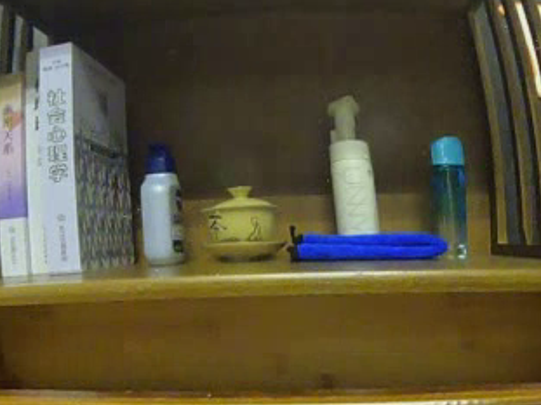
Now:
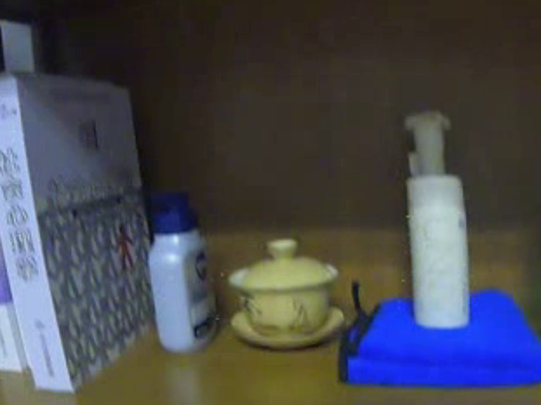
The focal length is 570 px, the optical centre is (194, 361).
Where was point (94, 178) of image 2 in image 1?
[103, 132]
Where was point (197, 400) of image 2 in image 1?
[186, 267]
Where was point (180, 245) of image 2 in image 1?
[164, 181]
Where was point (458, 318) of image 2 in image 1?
[371, 231]
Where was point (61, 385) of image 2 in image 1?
[72, 267]
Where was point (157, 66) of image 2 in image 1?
[142, 74]
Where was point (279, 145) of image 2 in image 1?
[231, 133]
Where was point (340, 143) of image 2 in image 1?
[277, 131]
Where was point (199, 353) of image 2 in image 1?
[173, 263]
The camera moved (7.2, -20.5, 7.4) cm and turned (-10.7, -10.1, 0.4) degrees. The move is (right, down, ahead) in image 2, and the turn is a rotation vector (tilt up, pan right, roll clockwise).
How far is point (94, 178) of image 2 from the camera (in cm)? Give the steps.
Same point in image 1: (103, 132)
Lens distortion: too large to triangulate
Estimated depth ~ 41.1 cm
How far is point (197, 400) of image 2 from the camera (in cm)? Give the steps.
Same point in image 1: (186, 267)
Lens distortion: too large to triangulate
Estimated depth ~ 36.5 cm
